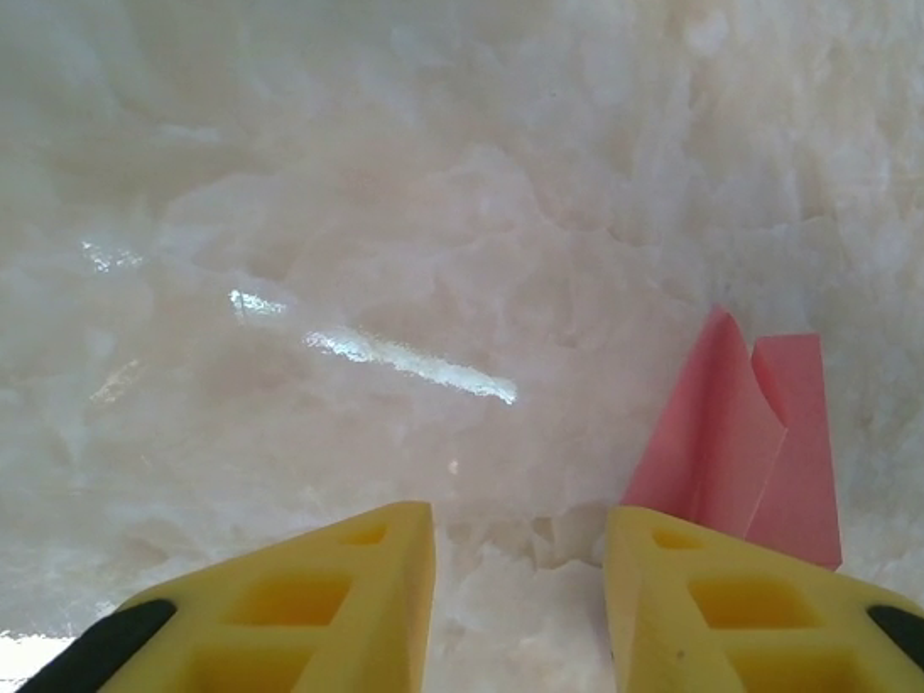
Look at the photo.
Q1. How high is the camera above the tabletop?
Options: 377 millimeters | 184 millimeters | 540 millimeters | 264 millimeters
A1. 184 millimeters

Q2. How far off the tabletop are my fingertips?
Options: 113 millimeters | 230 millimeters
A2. 113 millimeters

